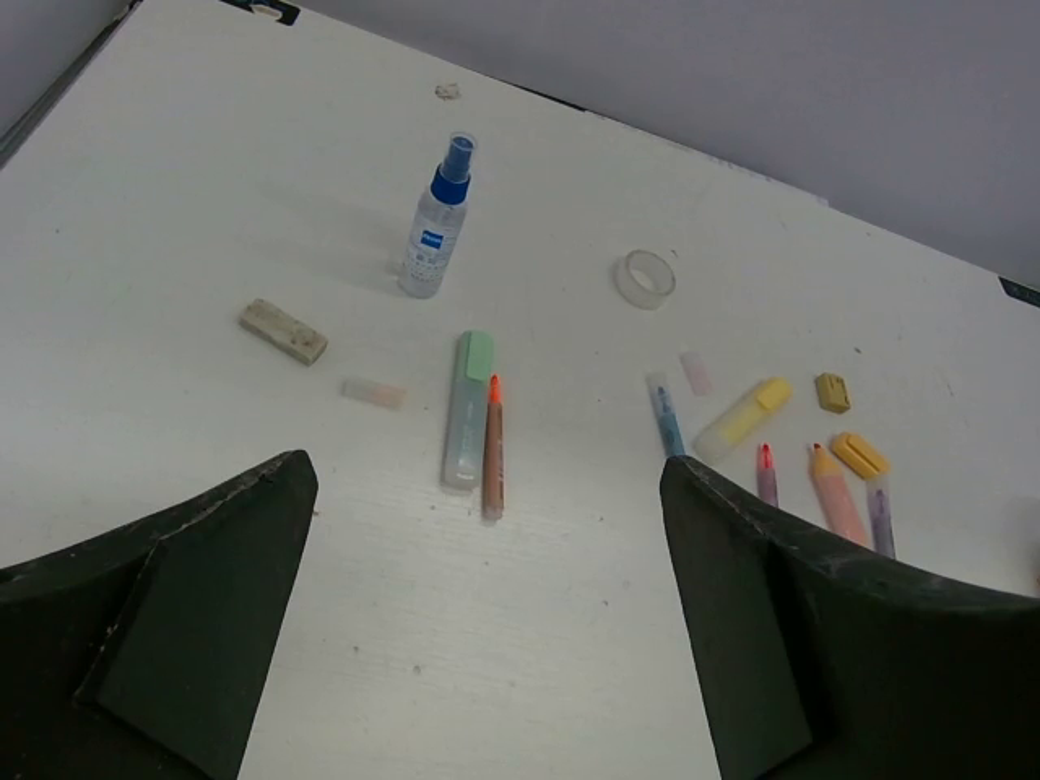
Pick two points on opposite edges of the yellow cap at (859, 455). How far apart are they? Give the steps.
Real size: about 4.3 cm
Edges: (838, 436), (878, 473)
Size in pixels = sqrt((878 - 838)^2 + (473 - 436)^2) = 54 px
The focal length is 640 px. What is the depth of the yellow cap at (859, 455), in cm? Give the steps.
Distance from the camera = focal length * real size / size in pixels = 640 * 4.3 / 54 = 51.0 cm
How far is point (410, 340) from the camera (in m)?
0.450
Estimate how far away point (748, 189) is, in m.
0.703
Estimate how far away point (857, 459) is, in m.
0.522
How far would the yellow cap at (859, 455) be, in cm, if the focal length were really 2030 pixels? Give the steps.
Distance from the camera = focal length * real size / size in pixels = 2030 * 4.3 / 54 = 161.6 cm
